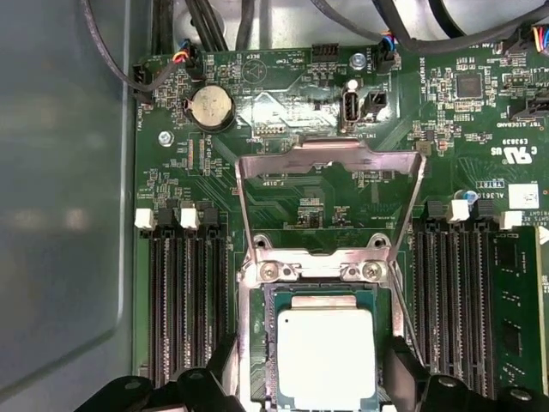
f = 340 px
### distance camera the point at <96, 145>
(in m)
0.141 meters

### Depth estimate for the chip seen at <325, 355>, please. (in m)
0.150 meters

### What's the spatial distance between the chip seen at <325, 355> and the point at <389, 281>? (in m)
0.044 meters

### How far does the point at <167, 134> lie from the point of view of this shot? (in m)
0.168 meters

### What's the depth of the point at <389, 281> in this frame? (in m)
0.155 meters

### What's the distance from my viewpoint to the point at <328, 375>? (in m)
0.149 meters

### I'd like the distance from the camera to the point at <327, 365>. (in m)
0.149 meters

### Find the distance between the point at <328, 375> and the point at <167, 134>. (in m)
0.136 meters

